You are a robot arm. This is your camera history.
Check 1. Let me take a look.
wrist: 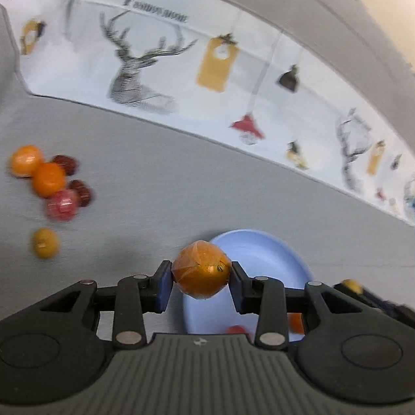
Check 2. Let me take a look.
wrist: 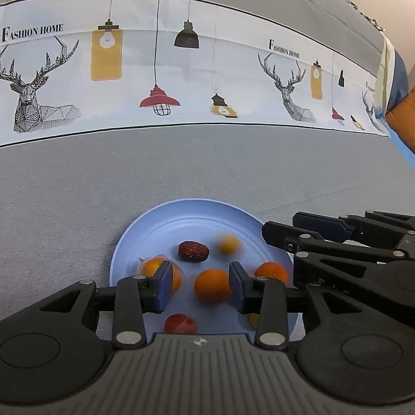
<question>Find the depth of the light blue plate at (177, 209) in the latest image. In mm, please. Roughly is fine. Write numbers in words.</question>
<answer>Two hundred seventy-nine millimetres</answer>
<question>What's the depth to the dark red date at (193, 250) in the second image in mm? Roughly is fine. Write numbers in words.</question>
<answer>Two hundred forty-nine millimetres</answer>
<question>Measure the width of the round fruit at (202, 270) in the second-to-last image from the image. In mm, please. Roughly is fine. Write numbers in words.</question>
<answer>Thirty-four millimetres</answer>
